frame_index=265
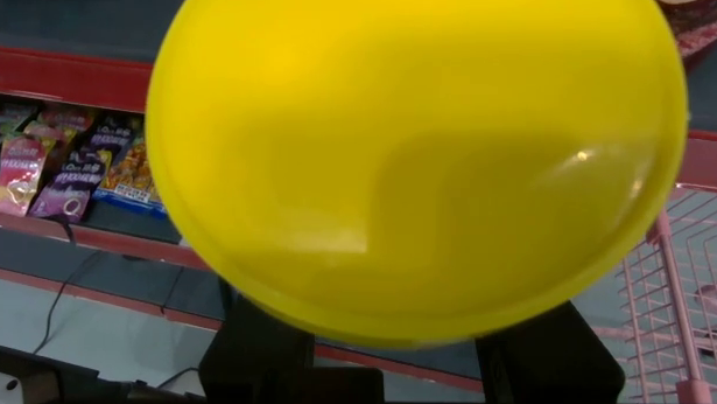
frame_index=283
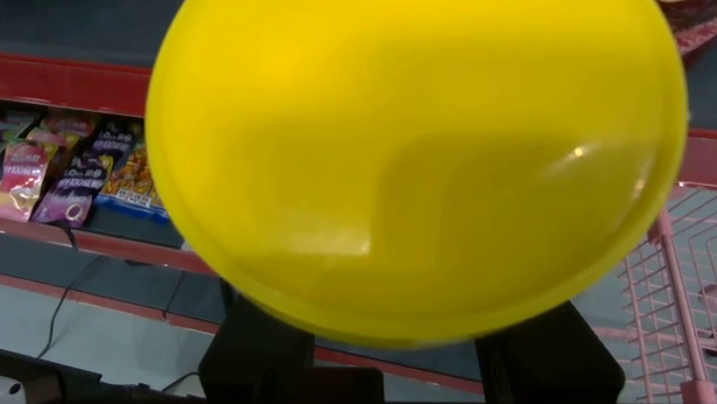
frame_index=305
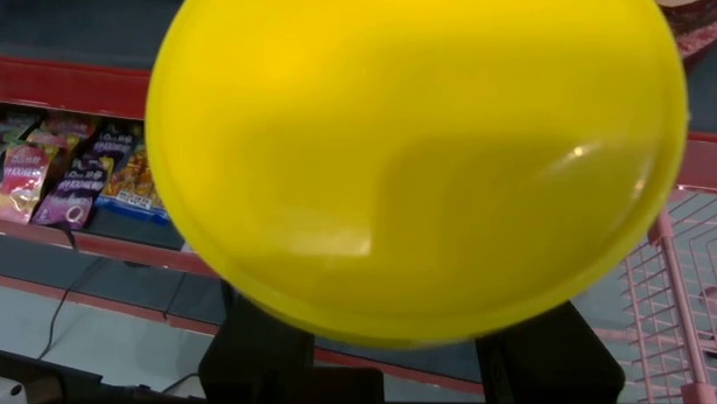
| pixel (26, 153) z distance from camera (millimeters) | 761 |
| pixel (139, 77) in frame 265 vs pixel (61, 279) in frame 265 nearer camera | pixel (139, 77) in frame 265 |
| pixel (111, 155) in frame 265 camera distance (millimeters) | 753 |
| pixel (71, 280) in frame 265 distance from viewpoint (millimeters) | 1068 |
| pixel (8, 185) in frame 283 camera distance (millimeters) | 744 |
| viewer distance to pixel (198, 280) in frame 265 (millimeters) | 1040 |
